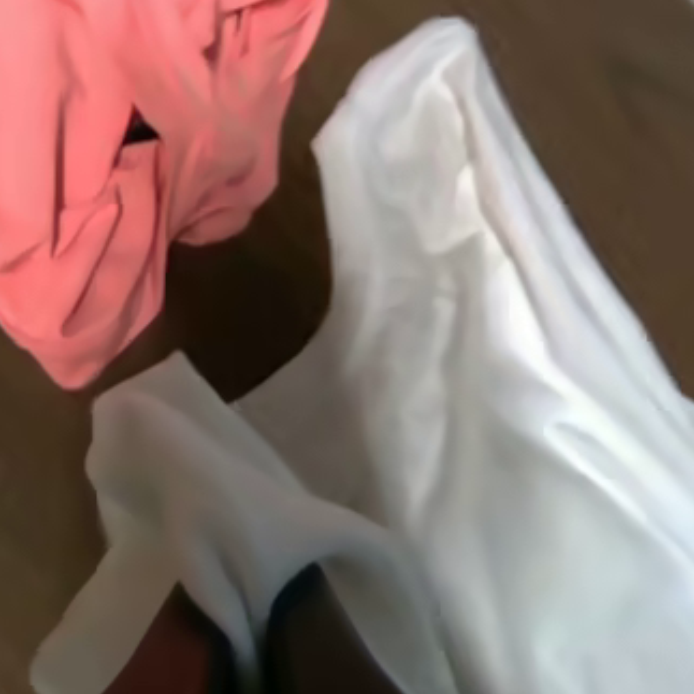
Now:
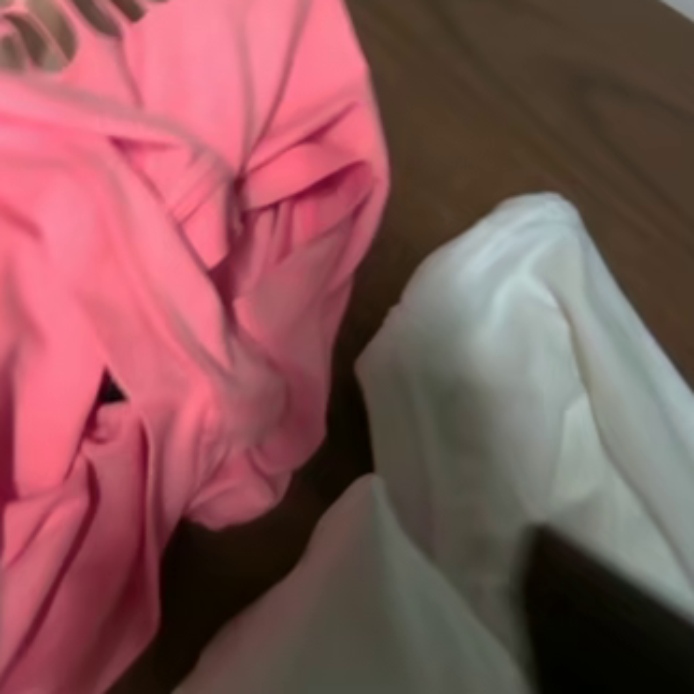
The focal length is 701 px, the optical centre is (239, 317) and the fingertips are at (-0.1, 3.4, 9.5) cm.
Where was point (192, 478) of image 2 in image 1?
[191, 198]
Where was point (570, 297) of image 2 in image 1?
[466, 97]
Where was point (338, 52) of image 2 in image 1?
out of view
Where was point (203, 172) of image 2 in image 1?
out of view
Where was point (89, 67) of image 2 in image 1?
out of view
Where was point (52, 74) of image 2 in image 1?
out of view
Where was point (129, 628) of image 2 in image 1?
[145, 302]
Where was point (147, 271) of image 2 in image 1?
[162, 44]
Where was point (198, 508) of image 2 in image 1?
[191, 225]
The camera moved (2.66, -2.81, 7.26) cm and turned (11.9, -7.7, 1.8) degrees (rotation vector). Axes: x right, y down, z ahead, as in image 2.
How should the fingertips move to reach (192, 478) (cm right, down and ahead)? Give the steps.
In image 1: (191, 198)
Lens distortion: small
Corrected for the turn = (191, 198) rotated by (-11.9, 7.7, -1.8) degrees = (284, 345)
Disparity in y = 345 - 478 = -133 px
Pixels from centre = 345 - 317 = 28 px
Depth = (focal length * move down - pixels from centre * move ahead) / disparity = (701 * (-2.81) - 28 * 7.26) / (-133) = (-1969.81 - 203.28) / (-133) = -2173.09 / (-133) = 16.3 cm
Right of the camera = (x - centre x) * depth / focal length = (192 - 239) * 16.3 / 701 = -1.1 cm
Down from the camera = (y - centre y) * depth / focal length = (478 - 317) * 16.3 / 701 = 3.7 cm
From the fingertips = (right, down, depth) - fingertips = (-1.1, 3.7, 16.3) - (-0.1, 3.4, 9.5) = (-1.0, 0.3, 6.8) cm
Would the fingertips close on that exact spot? no
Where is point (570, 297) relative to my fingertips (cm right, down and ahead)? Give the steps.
In image 1: (466, 97)
Lens distortion: small
Corrected for the turn = (466, 97) rotated by (-11.9, 7.7, -1.8) degrees = (558, 234)
Disparity in y = 234 - 297 = -63 px
Pixels from centre = 234 - 317 = -83 px
Depth = (focal length * move down - pixels from centre * move ahead) / disparity = (701 * (-2.81) - (-83) * 7.26) / (-63) = (-1969.81 - (-602.58)) / (-63) = -1367.23 / (-63) = 21.7 cm
Right of the camera = (x - centre x) * depth / focal length = (570 - 239) * 21.7 / 701 = 10.2 cm
Down from the camera = (y - centre y) * depth / focal length = (297 - 317) * 21.7 / 701 = -0.6 cm
From the fingertips = (right, down, depth) - fingertips = (10.2, -0.6, 21.7) - (-0.1, 3.4, 9.5) = (10.3, -4.0, 12.2) cm
Would the fingertips close on that exact spot? no
